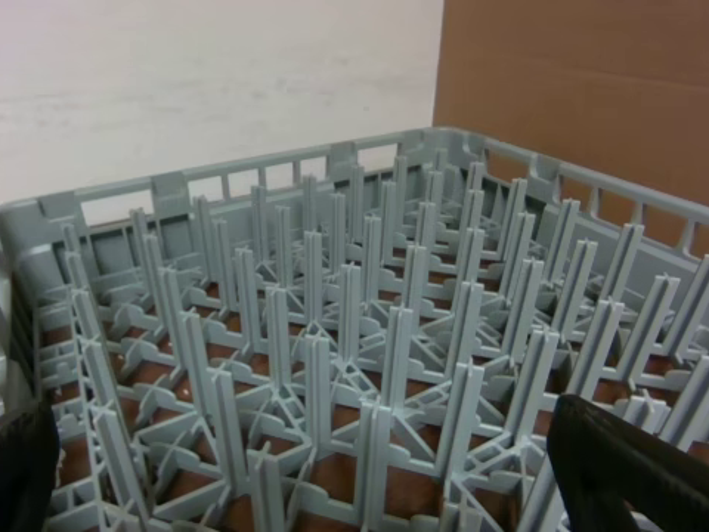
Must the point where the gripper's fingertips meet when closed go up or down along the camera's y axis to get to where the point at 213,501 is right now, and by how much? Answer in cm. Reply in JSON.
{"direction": "down", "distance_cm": 8.9}

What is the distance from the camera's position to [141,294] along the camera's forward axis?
406 mm

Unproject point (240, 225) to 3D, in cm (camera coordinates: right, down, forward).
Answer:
(-10.9, -3.8, 44.5)

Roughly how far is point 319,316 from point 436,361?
0.316 ft

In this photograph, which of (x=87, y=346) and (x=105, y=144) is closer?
(x=87, y=346)

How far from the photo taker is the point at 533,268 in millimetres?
329

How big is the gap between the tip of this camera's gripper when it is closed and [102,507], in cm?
19.6

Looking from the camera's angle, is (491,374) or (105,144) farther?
(105,144)

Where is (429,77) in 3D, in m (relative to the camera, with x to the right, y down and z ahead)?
(0.106, -0.271, 0.702)

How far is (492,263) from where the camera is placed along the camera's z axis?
1.601 ft

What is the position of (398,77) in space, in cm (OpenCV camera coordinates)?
(5.9, -26.3, 67.6)

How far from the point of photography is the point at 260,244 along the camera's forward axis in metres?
0.45

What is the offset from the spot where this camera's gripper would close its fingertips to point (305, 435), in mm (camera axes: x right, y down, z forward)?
(-20, 66, 188)

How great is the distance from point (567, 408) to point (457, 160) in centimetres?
49.5

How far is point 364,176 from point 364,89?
0.22 m

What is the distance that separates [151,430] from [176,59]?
418 millimetres

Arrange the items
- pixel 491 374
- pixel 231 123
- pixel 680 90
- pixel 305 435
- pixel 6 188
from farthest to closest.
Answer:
pixel 231 123
pixel 6 188
pixel 680 90
pixel 491 374
pixel 305 435

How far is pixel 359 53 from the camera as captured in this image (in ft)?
2.07

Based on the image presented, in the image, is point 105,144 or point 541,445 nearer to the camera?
point 541,445

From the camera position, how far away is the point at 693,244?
40.2 centimetres

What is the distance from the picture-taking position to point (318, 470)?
27.3cm

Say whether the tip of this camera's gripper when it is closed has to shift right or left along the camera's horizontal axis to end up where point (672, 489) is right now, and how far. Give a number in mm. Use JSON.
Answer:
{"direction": "right", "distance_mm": 51}

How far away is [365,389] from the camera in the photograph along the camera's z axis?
0.32 meters

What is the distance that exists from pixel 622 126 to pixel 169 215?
0.43m

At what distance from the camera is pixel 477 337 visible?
1.223 feet

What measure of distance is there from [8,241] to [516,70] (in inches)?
21.81

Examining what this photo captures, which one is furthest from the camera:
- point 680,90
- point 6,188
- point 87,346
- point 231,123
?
point 231,123
